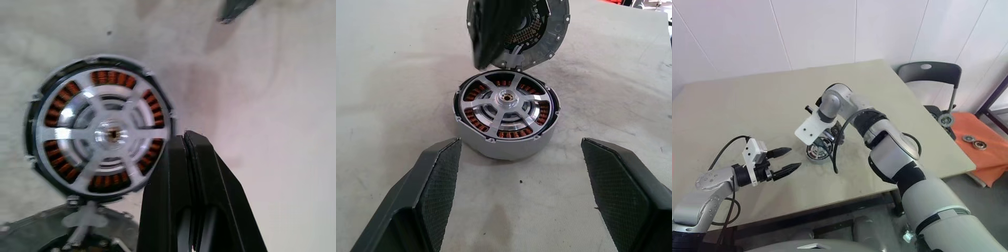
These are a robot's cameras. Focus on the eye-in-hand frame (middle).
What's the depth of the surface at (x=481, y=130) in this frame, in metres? Roughly 0.144 metres.
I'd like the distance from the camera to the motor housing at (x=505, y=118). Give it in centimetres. Roughly 15.1 centimetres.
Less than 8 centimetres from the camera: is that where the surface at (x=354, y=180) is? Nope.
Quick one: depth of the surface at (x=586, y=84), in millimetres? Roughly 245 millimetres.
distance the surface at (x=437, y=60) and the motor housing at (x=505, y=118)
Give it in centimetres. Roughly 14.1 centimetres.
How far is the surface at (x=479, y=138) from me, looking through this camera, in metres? Roughly 0.145 metres.
